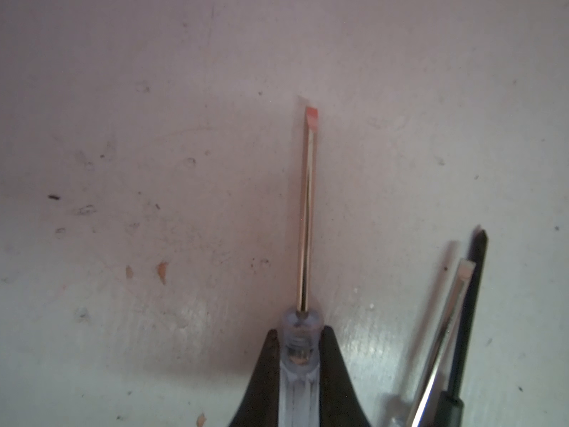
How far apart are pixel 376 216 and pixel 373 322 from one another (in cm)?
4.2

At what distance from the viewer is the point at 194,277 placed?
9.6 cm

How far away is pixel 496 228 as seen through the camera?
0.097m

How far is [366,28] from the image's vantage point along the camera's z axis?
0.284 ft

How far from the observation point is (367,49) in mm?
87

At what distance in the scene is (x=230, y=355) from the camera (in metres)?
0.100

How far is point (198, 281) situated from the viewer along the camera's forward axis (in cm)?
9.6

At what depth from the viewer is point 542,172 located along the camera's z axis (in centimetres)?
9.4

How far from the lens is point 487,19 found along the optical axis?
0.285 ft

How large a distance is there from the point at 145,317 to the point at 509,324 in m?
0.154

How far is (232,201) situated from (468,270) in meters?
0.100

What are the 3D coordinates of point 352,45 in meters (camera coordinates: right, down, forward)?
(0.025, -0.059, 0.087)

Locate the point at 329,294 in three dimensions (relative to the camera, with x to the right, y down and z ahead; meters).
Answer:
(0.019, 0.031, 0.098)

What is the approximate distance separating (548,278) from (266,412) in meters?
0.127

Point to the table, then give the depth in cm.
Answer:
(97, 148), 9.0 cm

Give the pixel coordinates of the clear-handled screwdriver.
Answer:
[307,206]
